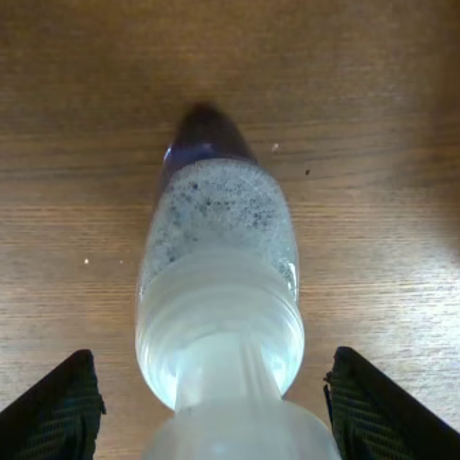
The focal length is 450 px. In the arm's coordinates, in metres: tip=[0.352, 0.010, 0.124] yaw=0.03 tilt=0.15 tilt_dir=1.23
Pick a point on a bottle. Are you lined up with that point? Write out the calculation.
Bottle: pixel (219, 325)
Where the gripper would land: (202, 197)
Gap right in the image ≈ 0.001 m
Gap up in the image ≈ 0.014 m, ignoring height (the point only appears below the landing spot because of the viewpoint)
Image right, in the arm's axes = (cos(yaw), sin(yaw)) = (cos(0.03), sin(0.03)) = (1.000, 0.030)
Image up, in the arm's axes = (-sin(yaw), cos(yaw)) = (-0.030, 1.000)
Move = gap right × image right + gap up × image up = 0.001 × (1.000, 0.030) + 0.014 × (-0.030, 1.000) = (0.001, 0.014) m
Target = tip + move = (0.352, 0.010) + (0.001, 0.014) = (0.353, 0.024) m
Distance to move = √(0.001² + 0.014²) = 0.014 m
Lined up (within 0.02 m)? 0.014 < 0.02, so yes
